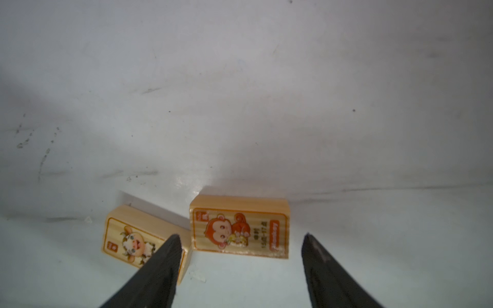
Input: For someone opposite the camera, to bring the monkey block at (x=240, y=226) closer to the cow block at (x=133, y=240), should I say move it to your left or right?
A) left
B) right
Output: B) right
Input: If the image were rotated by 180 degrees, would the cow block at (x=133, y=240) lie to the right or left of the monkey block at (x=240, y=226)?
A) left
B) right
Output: B) right
